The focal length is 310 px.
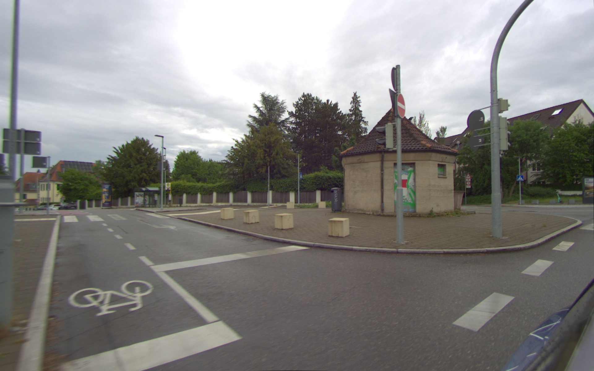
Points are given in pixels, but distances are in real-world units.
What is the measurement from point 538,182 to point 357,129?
26792mm

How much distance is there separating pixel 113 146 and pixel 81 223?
140ft

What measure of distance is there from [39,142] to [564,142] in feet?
176

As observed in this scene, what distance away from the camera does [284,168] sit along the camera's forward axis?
37.0 metres

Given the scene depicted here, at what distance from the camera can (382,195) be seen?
1258 cm

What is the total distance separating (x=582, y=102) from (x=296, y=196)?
4517cm

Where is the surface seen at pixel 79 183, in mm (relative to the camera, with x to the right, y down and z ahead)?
(-41915, 260, 60167)

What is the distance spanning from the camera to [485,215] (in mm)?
12500

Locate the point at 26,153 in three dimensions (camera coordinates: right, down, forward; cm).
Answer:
(-1463, -152, 1688)

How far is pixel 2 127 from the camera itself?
16.4 m

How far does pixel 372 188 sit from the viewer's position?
12976 mm

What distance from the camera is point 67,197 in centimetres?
6185

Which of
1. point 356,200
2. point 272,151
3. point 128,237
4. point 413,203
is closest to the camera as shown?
point 128,237

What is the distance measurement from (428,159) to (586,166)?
38697 mm

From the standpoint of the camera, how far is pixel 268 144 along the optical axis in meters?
35.0

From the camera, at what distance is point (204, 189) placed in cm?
3937

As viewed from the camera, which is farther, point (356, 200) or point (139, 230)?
point (356, 200)

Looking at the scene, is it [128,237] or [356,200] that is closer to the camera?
[128,237]

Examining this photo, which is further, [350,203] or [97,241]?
[350,203]

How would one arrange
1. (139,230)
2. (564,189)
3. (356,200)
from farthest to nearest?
(564,189) → (356,200) → (139,230)

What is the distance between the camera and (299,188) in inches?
1138

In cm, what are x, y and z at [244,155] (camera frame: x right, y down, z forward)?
(-510, -262, 3227)

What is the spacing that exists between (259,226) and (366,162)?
18.2ft
